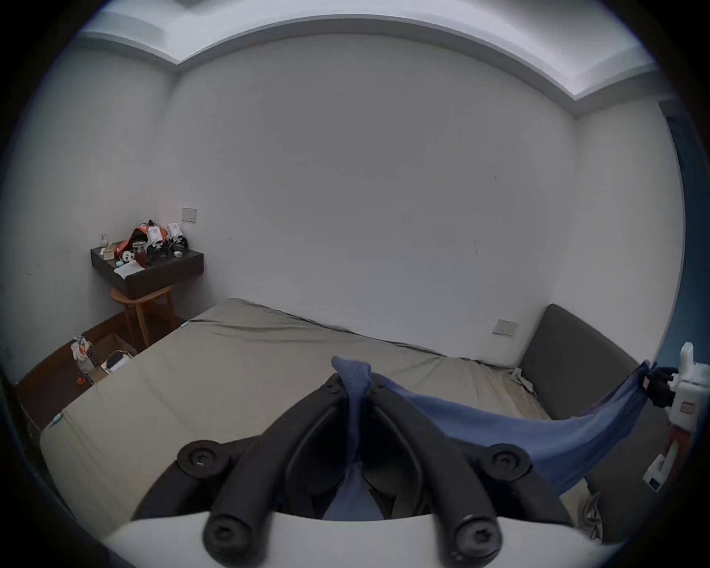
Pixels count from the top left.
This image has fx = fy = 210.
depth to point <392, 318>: 114 cm
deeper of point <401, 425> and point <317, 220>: Point <317, 220>
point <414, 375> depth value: 93 cm
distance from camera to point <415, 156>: 88 cm
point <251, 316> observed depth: 109 cm
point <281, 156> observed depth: 95 cm
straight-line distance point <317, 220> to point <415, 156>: 59 cm
